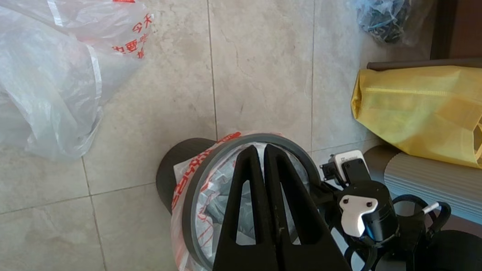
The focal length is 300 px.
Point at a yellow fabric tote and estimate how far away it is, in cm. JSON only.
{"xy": [436, 108], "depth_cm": 71.8}
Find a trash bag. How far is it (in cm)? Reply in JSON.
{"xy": [40, 56], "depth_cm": 44.4}
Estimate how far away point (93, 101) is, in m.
0.525
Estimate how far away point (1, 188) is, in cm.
56.8
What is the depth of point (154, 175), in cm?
69.5
